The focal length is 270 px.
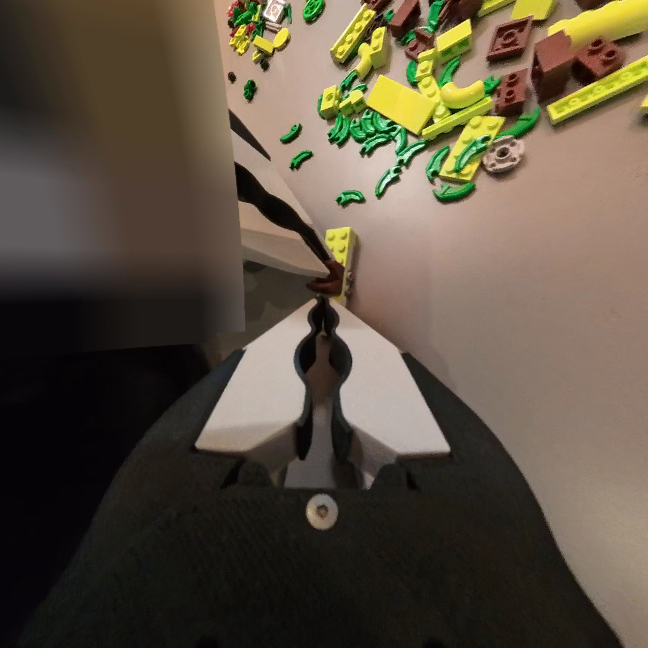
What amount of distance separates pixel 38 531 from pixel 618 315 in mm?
285

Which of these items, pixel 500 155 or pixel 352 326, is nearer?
pixel 352 326

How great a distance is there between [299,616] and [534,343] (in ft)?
0.403

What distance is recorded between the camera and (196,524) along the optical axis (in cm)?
4.8

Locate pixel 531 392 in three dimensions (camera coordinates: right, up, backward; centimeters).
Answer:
(8.5, -2.8, -11.2)

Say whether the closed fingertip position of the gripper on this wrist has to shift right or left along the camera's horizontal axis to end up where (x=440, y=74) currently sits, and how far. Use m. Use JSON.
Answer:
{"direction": "right", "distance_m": 0.065}

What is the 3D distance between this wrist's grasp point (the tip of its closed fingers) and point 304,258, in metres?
0.025

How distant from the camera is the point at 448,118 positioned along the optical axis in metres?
0.141

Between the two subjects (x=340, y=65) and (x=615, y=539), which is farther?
(x=340, y=65)

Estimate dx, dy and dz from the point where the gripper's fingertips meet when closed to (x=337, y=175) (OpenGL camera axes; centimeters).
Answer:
(0.9, 8.4, -2.8)

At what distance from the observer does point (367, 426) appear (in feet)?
0.228

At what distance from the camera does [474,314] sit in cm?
12.7

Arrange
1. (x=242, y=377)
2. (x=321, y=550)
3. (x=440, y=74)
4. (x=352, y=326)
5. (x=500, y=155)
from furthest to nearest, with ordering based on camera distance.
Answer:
1. (x=440, y=74)
2. (x=500, y=155)
3. (x=352, y=326)
4. (x=242, y=377)
5. (x=321, y=550)

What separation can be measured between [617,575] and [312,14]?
36.4 cm

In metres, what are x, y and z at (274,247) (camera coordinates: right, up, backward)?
(-0.024, 0.037, -0.131)

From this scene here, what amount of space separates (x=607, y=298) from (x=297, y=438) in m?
0.127

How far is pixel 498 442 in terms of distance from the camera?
0.217 feet

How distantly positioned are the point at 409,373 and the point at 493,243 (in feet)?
0.279

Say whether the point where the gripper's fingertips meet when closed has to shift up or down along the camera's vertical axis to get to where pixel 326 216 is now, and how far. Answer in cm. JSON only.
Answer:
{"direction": "up", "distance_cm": 5.7}

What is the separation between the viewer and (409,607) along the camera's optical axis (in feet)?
0.130

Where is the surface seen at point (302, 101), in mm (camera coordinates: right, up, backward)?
(-16, 171, -209)

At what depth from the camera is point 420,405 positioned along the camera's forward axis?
75 mm

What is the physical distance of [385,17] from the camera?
171mm

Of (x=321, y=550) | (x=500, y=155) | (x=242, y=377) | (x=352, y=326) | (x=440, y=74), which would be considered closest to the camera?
(x=321, y=550)

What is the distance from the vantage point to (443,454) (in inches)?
2.52

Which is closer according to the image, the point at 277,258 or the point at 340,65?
the point at 277,258

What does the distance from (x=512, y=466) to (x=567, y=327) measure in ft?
0.260
